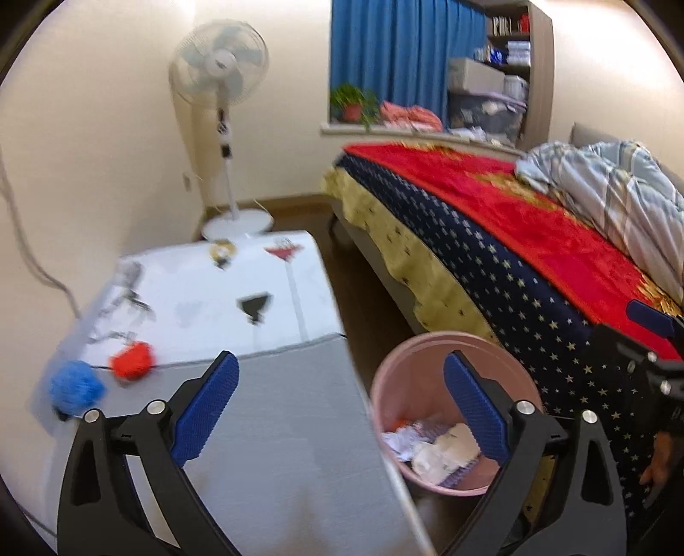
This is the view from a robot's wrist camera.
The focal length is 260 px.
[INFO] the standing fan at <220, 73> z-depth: 76 centimetres
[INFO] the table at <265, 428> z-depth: 25 centimetres
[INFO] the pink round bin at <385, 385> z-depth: 33 centimetres
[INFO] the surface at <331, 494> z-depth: 19 centimetres
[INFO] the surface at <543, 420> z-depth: 5 centimetres
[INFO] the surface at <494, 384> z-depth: 8 centimetres
